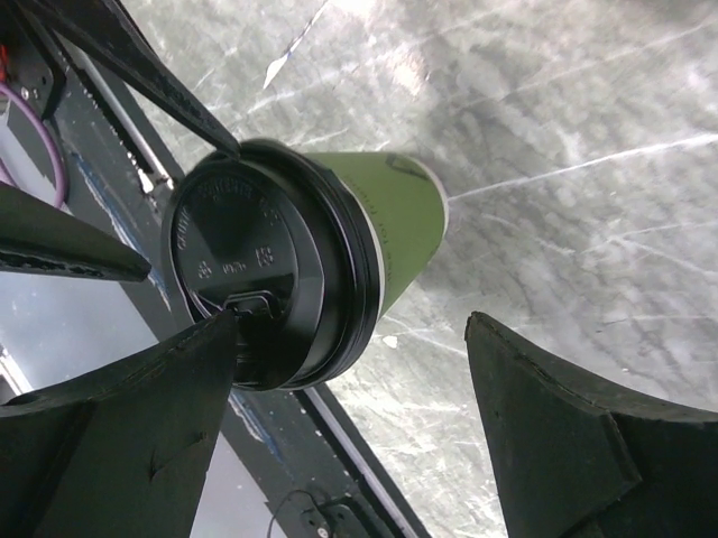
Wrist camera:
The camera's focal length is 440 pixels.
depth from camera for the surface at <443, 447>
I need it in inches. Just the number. 11.2
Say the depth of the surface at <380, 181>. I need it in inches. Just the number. 6.7
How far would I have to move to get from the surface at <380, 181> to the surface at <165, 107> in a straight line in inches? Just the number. 3.3
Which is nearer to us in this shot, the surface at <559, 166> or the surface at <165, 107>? surface at <165, 107>
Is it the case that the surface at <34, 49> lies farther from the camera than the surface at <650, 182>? yes
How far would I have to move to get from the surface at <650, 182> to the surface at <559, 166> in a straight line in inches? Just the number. 1.4
